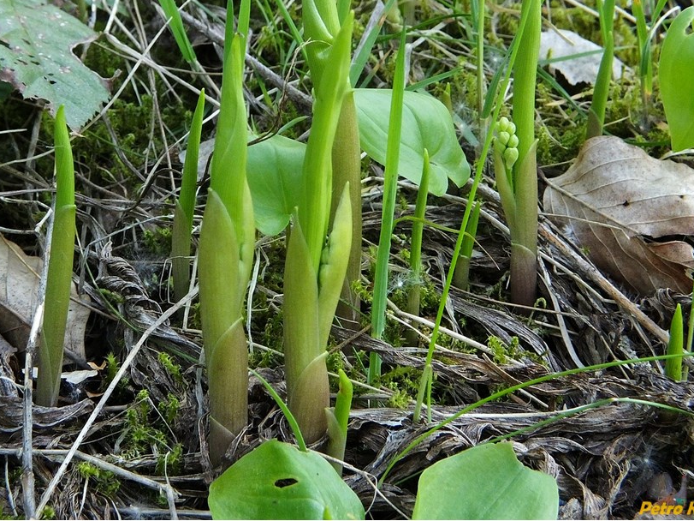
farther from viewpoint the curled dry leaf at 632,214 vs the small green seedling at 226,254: The curled dry leaf.
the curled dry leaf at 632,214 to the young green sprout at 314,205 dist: 125mm.
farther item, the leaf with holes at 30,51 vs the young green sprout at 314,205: The leaf with holes.
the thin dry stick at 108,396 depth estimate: 275mm.
